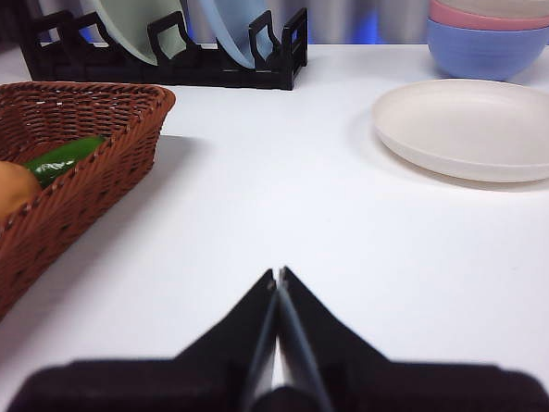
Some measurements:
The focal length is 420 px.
What distance separates pixel [73, 136] from the camera?
a) 79 cm
b) 146 cm
c) 43 cm

c)

Would you say pixel [529, 222] sits under 20 cm away from the camera?
a) Yes
b) No

b)

camera to pixel [165, 213] distance pls
a) 12 cm
b) 7 cm
c) 20 cm
d) 34 cm

d)

Give me the direct distance from pixel [143, 309] to pixel [2, 358].
a) 11 cm
b) 5 cm
c) 8 cm

c)

From the camera, how far is pixel [308, 301]?
a) 6 cm
b) 19 cm
c) 3 cm
d) 11 cm

d)

